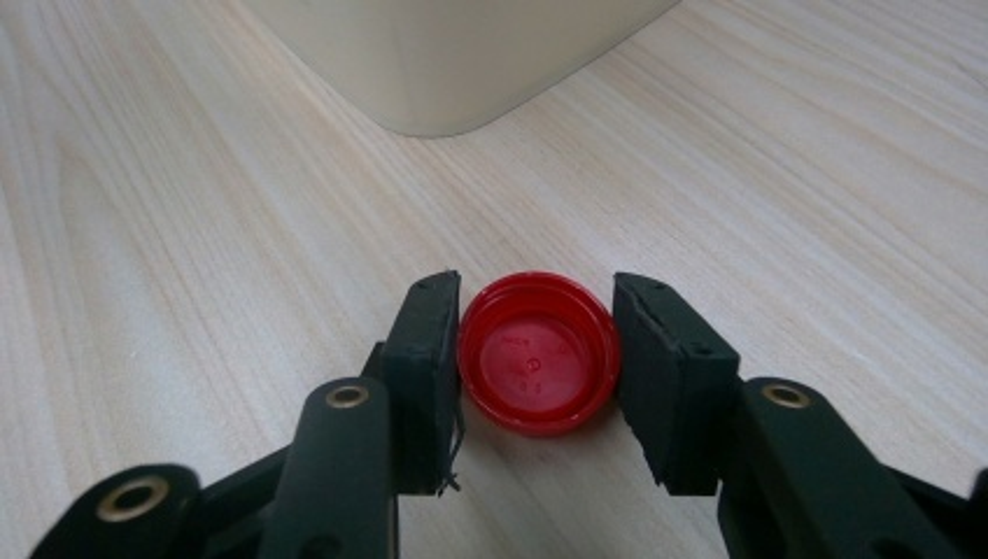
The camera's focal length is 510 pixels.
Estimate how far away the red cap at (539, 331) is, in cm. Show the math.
Actual size ~ 3.0 cm
Opposite edges: (539, 273), (539, 434)
Size in pixels = 434 - 273 = 161 px
Distance = focal length * actual size / size in pixels = 510 * 3.0 / 161 = 9.5 cm
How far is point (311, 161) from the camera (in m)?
0.14
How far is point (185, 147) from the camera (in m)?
0.15
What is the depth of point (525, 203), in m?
0.13
